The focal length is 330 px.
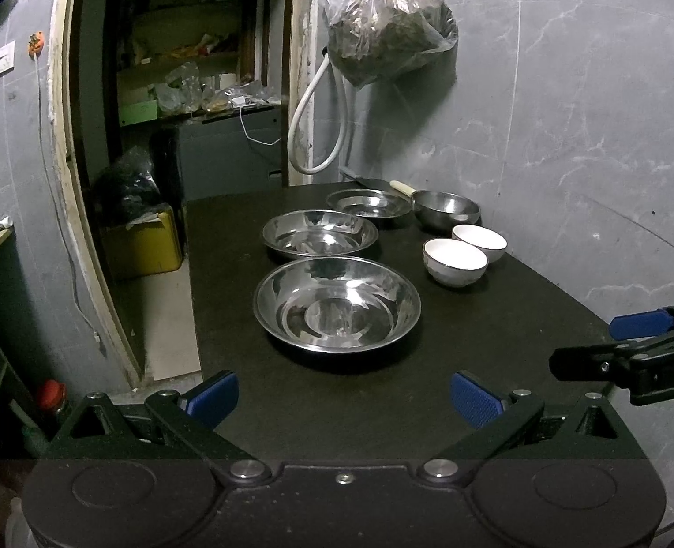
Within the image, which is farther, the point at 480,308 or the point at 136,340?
the point at 136,340

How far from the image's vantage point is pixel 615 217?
0.303 meters

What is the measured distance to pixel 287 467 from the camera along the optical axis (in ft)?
0.185

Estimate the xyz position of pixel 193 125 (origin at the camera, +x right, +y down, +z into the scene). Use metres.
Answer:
(-0.545, -0.573, 1.078)

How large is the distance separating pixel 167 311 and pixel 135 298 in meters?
0.257

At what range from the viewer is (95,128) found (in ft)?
4.449

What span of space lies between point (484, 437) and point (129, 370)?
1285mm

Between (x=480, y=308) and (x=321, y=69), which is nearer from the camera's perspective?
(x=480, y=308)

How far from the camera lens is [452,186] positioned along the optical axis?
590mm

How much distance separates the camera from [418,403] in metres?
0.233

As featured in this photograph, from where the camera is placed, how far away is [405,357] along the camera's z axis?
0.912ft

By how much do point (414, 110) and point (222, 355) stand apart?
2.028ft

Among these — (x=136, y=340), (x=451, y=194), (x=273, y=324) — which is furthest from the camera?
(x=136, y=340)

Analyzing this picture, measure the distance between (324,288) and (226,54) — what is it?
1981 mm

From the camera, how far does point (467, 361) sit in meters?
0.273

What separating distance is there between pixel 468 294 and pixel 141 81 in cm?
207.9

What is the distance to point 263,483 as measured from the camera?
0.051 m

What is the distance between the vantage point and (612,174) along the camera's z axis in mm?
294

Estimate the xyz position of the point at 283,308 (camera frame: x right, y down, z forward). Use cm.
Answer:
(-5.3, 3.3, 32.0)

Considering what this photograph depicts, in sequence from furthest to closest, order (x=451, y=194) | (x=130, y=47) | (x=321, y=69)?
(x=130, y=47) > (x=321, y=69) > (x=451, y=194)

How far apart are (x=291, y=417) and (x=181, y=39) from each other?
2.141 metres

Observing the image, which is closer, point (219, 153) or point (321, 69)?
point (321, 69)

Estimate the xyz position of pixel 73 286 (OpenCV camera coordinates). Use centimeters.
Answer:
(-82.8, 2.6, 78.5)
